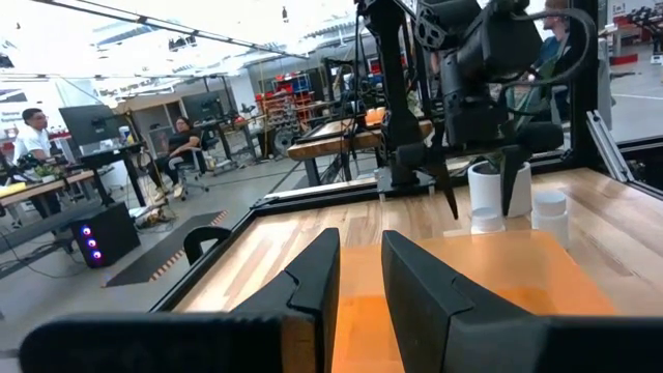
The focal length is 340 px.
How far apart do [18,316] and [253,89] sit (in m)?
3.79

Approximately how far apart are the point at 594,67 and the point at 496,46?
41.7 cm

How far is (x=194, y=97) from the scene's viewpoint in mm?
4856

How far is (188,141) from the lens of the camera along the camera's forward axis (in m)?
4.85

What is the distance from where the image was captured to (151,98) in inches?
185.37

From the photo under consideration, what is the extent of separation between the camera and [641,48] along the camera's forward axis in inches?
148.15

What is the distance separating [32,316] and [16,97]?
9.661ft

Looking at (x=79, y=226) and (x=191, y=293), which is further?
(x=79, y=226)

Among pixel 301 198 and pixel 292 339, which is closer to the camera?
pixel 292 339

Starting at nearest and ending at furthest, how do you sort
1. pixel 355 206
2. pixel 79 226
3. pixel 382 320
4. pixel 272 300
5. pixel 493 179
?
1. pixel 272 300
2. pixel 382 320
3. pixel 493 179
4. pixel 355 206
5. pixel 79 226

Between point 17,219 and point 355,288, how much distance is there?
4242 millimetres

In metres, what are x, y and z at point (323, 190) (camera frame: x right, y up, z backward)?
(-0.026, -0.001, -0.845)

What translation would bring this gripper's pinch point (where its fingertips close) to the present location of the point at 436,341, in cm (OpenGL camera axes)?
(1.0, -1.1, 4.3)

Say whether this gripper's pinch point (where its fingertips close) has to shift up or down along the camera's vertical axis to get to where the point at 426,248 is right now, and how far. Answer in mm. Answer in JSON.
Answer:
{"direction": "down", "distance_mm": 51}

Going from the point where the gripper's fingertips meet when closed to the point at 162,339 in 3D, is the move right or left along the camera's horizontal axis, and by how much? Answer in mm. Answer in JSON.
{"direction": "left", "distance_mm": 28}

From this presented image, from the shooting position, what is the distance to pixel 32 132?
3518 mm

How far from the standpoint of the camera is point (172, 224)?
3823 mm

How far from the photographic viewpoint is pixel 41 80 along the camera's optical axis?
4085 millimetres

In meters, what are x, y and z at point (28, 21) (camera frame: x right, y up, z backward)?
(-3.641, 2.007, -3.970)

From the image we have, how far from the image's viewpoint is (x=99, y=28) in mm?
4446

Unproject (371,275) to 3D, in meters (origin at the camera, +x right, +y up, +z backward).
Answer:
(0.047, -0.108, -0.423)

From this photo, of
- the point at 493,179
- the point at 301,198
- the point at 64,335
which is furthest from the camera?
the point at 301,198

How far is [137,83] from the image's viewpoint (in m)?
4.78

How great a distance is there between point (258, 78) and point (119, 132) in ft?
6.79

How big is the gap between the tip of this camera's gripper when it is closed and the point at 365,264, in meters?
0.32

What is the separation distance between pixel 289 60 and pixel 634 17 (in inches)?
166.97

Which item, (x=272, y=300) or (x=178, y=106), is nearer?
(x=272, y=300)
